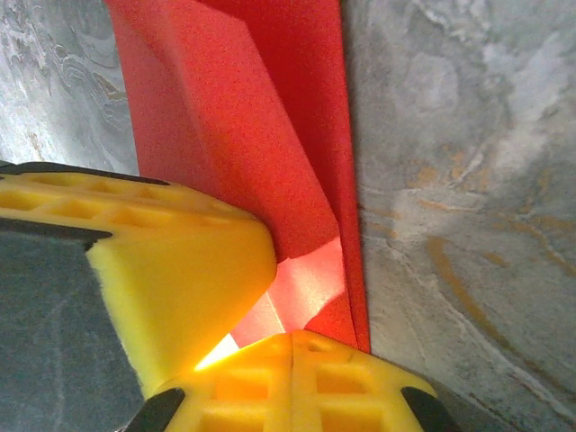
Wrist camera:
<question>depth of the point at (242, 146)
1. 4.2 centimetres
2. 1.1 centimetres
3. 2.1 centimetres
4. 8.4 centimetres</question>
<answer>4</answer>
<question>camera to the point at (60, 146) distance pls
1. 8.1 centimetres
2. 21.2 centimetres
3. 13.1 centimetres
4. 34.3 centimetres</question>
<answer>2</answer>
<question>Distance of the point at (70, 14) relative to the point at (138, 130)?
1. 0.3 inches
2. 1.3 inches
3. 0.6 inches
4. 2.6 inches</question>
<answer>4</answer>
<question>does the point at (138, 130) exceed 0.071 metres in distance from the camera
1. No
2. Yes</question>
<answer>2</answer>
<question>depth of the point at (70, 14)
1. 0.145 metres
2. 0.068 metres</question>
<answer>1</answer>
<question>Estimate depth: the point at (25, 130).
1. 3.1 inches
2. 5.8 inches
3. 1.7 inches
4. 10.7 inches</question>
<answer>4</answer>
